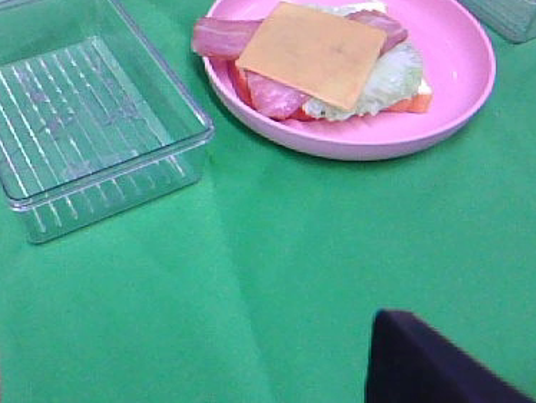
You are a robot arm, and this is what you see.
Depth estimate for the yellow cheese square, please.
Maybe 0.494 m.
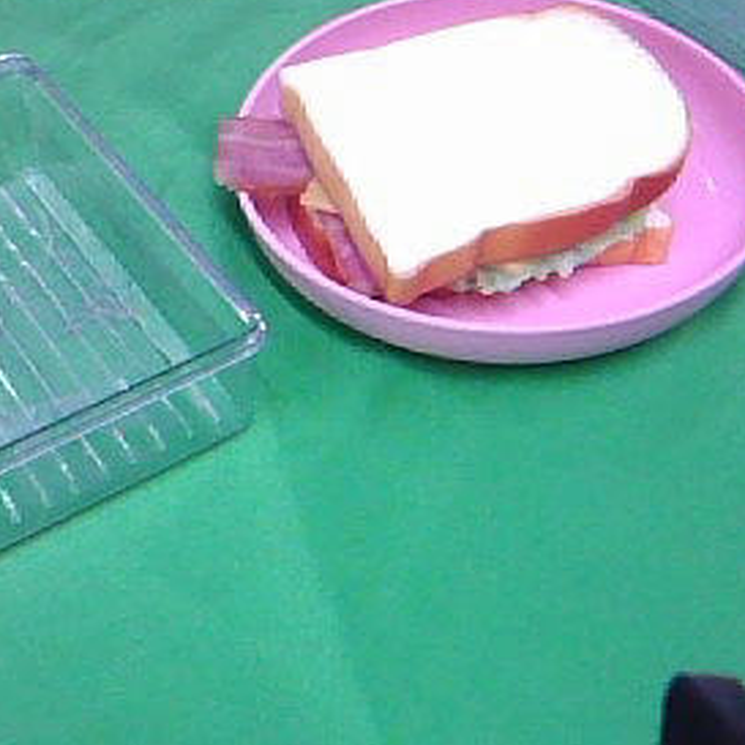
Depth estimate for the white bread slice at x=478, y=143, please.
Maybe 0.491 m.
